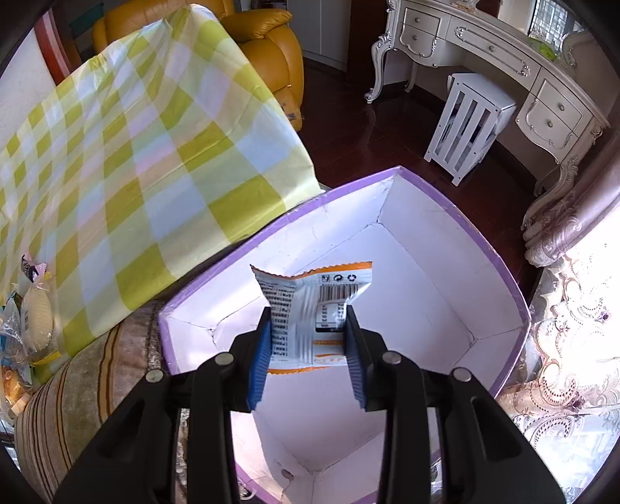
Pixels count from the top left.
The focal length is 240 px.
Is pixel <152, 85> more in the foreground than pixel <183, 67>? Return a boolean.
false
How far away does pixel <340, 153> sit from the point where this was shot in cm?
106.0 cm
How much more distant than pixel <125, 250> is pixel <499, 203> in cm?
75.7 cm
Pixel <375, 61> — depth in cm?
97.1 cm
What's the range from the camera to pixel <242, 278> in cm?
24.4 cm
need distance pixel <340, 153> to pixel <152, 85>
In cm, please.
91.9 cm
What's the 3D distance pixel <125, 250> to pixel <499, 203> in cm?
142.2 cm
